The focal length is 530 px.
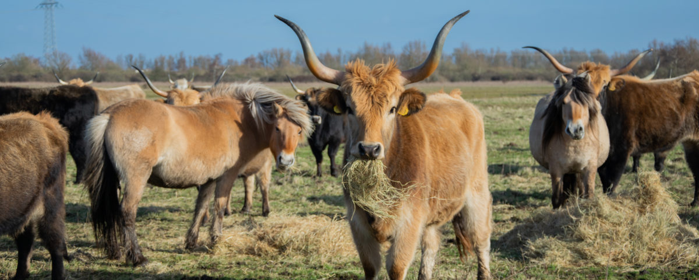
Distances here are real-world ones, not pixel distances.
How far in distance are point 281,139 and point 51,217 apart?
3.05 meters

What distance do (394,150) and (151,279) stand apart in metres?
2.98

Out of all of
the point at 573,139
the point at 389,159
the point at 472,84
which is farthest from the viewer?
the point at 472,84

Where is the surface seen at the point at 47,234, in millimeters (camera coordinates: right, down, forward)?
(-2771, 868, 4863)

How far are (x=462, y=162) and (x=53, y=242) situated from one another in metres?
3.82

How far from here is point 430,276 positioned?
507cm

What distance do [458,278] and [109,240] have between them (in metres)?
3.79

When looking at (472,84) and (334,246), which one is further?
(472,84)

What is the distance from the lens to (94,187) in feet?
18.9

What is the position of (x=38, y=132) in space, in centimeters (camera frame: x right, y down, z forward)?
(-289, -7, 492)

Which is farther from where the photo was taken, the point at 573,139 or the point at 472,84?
the point at 472,84

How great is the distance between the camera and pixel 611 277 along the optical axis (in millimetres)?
5270

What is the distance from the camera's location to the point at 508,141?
16.5 m

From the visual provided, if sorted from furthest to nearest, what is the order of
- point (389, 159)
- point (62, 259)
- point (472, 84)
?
point (472, 84), point (62, 259), point (389, 159)

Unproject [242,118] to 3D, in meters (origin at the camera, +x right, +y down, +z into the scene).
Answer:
(-1.46, -0.30, 7.24)

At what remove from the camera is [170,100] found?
10375 mm

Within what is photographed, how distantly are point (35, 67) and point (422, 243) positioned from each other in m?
46.0

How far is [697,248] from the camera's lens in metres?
5.64

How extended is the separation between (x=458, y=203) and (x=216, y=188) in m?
3.35

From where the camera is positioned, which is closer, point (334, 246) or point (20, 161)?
point (20, 161)

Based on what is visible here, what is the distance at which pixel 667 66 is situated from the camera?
3888 cm

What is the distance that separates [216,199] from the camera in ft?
22.0

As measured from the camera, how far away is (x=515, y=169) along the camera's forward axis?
11797 millimetres
